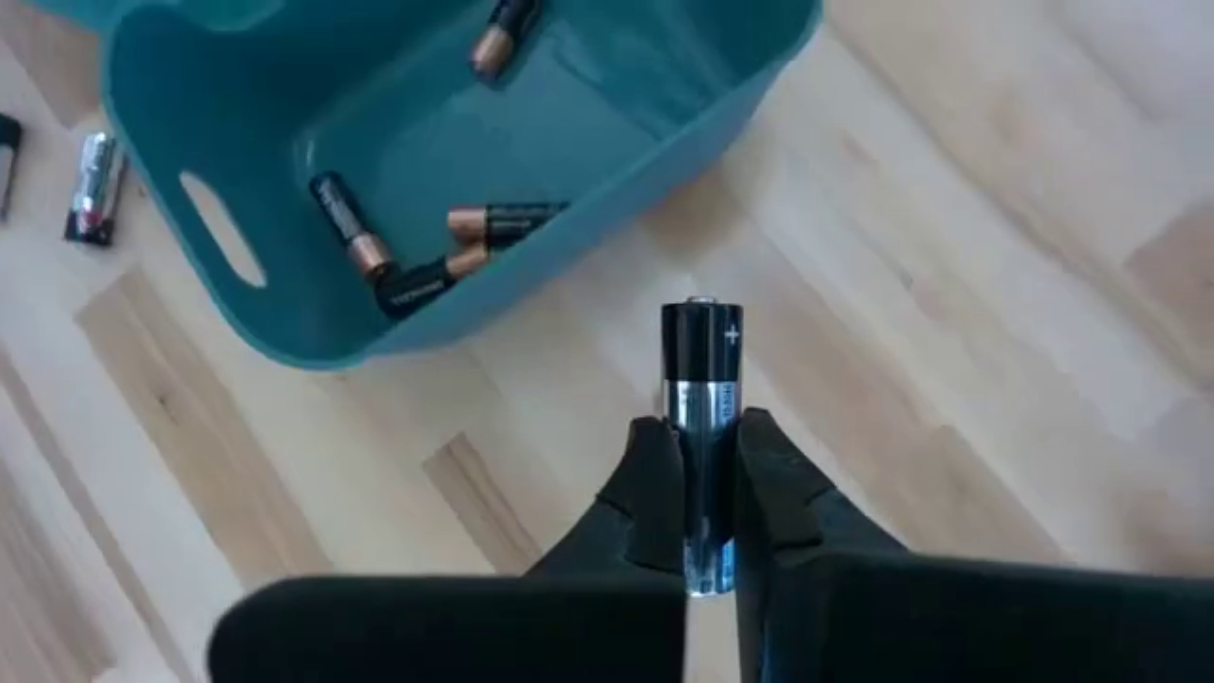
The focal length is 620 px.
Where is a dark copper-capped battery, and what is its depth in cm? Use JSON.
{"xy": [507, 31], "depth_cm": 25.5}
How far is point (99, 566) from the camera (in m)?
0.260
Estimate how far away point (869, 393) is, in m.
0.237
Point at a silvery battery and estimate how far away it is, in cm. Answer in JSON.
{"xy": [103, 160], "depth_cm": 26.8}
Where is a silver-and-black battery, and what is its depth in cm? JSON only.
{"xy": [702, 321], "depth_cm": 10.0}
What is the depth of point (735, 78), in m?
0.245
